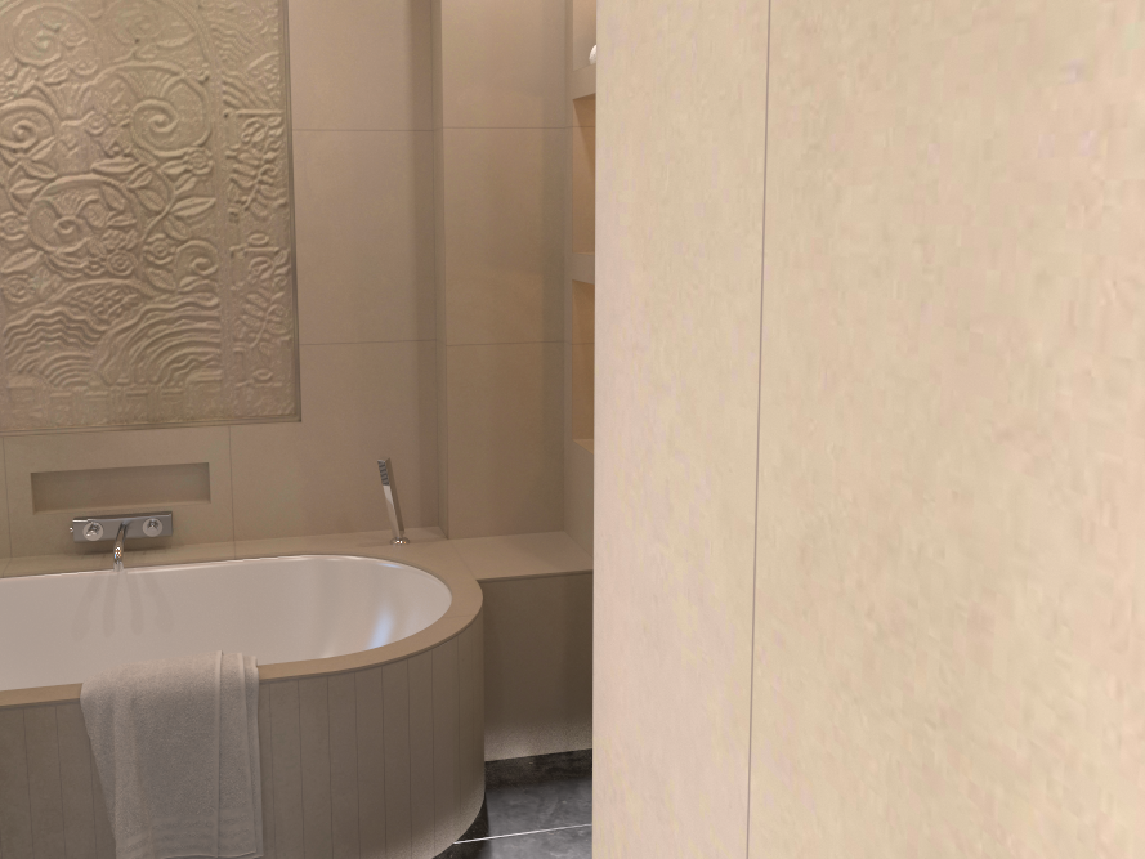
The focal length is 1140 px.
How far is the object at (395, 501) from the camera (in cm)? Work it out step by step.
Endpoints: (381, 459), (401, 544)
Real size ≈ 26.4 cm
Apparent size = √((401 − 381)² + (544 − 459)²) = 87 px
Distance from the camera = focal length × real size / apparent size = 1140 × 26.4 / 87 = 345.9 cm
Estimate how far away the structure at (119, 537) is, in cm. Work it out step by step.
Endpoints: (70, 532), (172, 525)
Real size ≈ 29.7 cm
Apparent size = √((172 − 70)² + (532 − 525)²) = 102 px
Distance from the camera = focal length × real size / apparent size = 1140 × 29.7 / 102 = 331.9 cm
